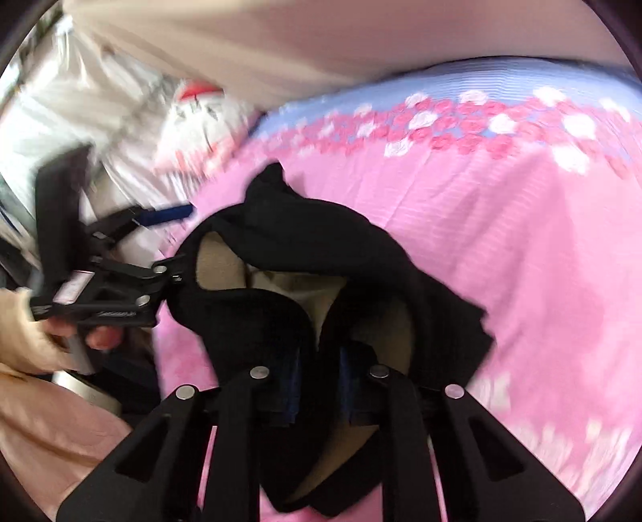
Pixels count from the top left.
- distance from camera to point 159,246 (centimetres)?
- From where the picture was taken, point 159,246 is about 85.6 centimetres away.
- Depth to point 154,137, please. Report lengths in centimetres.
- From where the picture was taken, point 154,137 is about 69.2 centimetres away.
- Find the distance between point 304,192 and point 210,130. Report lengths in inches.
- The distance from point 304,192 to point 210,130 is 22.8 inches.
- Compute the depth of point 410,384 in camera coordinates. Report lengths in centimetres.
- Point 410,384 appears at a camera distance of 7.1 centimetres.
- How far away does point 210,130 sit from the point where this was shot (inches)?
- The distance between the lens and point 210,130 is 26.0 inches.
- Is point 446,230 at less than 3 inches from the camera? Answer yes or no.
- No
